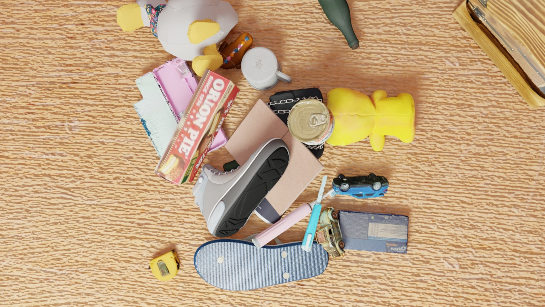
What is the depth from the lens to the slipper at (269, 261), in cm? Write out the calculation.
Edge pixels: (193, 264), (327, 264)
Real size across the view ≈ 29.5 cm
Size in pixels = 327 - 193 = 134 px
Focal length ≈ 390 px
Distance from the camera = focal length × real size / size in pixels = 390 × 29.5 / 134 = 85.9 cm
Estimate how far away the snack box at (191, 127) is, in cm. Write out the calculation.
Edge pixels: (223, 76), (171, 182)
Real size across the view ≈ 24.8 cm
Size in pixels = √((223 - 171)² + (182 - 76)²) = 118 px
Distance from the camera = focal length × real size / size in pixels = 390 × 24.8 / 118 = 82.0 cm
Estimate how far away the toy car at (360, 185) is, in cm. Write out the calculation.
Edge pixels: (332, 187), (388, 184)
Real size across the view ≈ 12.1 cm
Size in pixels = √((388 - 332)² + (187 - 184)²) = 56 px
Distance from the camera = focal length × real size / size in pixels = 390 × 12.1 / 56 = 84.3 cm
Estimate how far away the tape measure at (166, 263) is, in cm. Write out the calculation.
Edge pixels: (152, 272), (178, 260)
Real size across the view ≈ 6.7 cm
Size in pixels = √((178 - 152)² + (272 - 260)²) = 29 px
Distance from the camera = focal length × real size / size in pixels = 390 × 6.7 / 29 = 90.1 cm
